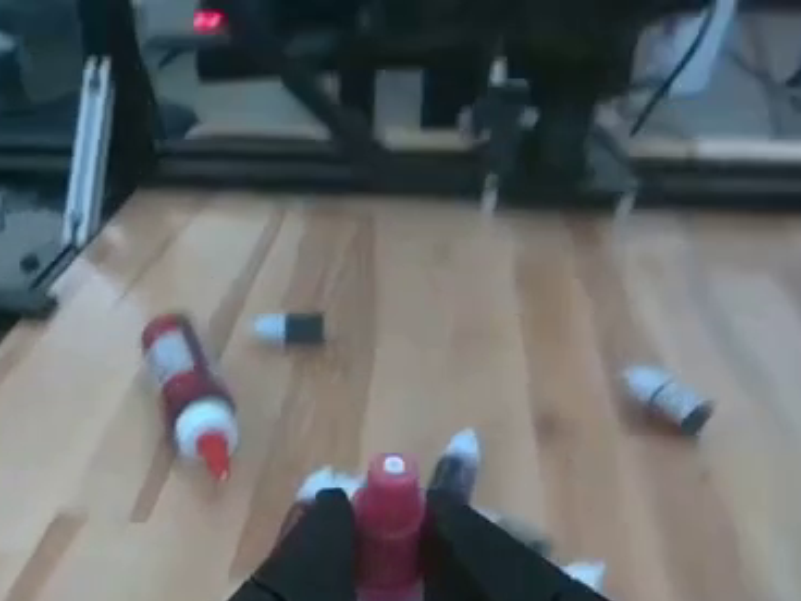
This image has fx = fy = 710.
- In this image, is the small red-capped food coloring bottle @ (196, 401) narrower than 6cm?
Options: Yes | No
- Yes
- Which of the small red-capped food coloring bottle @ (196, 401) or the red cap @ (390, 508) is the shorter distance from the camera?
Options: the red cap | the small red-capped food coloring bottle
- the red cap
